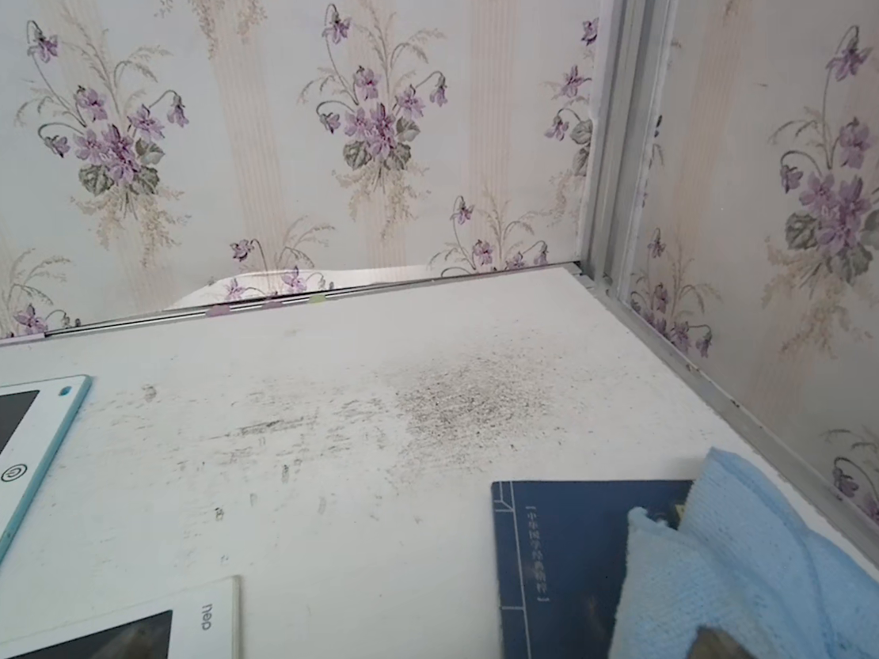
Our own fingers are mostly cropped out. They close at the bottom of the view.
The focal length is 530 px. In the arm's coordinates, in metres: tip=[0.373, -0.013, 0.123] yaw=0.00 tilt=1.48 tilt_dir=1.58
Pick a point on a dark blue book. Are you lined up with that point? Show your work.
Dark blue book: pixel (560, 579)
Going straight down, the gripper lands: below the image
Error right in the image ≈ 0.059 m
Error up in the image ≈ 0.096 m
Image right, in the arm's axes = (cos(yaw), sin(yaw)) = (cos(0.00), sin(0.00)) = (1.000, 0.000)
Image up, in the arm's axes = (-sin(yaw), cos(yaw)) = (0.000, 1.000)
Move = error right × image right + error up × image up = 0.059 × (1.000, 0.000) + 0.096 × (0.000, 1.000) = (0.059, 0.096) m
Target = tip + move = (0.373, -0.013) + (0.059, 0.096) = (0.432, 0.083) m
Distance to move = √(0.059² + 0.096²) = 0.113 m
Lined up (within 0.02 m)? 0.113 ≥ 0.02, so no
